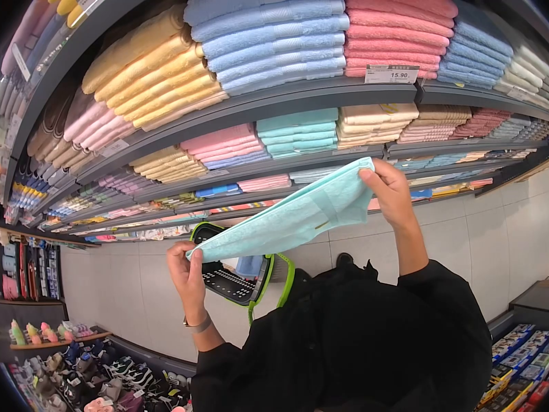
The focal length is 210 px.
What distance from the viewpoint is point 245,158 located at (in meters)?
0.563

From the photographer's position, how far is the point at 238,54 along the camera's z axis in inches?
9.16

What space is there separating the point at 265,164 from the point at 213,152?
0.549 ft

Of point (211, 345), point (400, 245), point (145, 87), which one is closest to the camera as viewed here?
point (145, 87)

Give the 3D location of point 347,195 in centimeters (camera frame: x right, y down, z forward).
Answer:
(11.1, -1.6, 30.9)

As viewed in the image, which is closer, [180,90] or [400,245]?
[180,90]

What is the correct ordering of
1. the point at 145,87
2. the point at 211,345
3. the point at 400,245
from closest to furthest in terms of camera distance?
1. the point at 145,87
2. the point at 400,245
3. the point at 211,345

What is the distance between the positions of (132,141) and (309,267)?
1322mm

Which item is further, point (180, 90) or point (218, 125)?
point (218, 125)

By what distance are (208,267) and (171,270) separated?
3.920 ft

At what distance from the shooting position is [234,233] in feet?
1.096

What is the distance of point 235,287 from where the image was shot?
1.196m

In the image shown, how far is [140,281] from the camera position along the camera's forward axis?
1572mm

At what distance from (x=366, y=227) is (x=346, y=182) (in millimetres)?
1229

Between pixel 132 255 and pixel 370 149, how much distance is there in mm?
2060

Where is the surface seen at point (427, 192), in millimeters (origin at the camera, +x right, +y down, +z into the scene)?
(965, -81, 1081)

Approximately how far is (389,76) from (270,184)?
1.961ft

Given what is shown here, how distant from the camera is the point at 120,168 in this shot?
0.472 metres

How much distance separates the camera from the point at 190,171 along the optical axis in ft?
1.917

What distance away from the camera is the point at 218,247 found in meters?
0.358

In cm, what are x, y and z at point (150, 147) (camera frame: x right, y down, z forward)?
(-28.6, -13.4, 41.3)

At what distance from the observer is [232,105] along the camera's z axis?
1.104ft
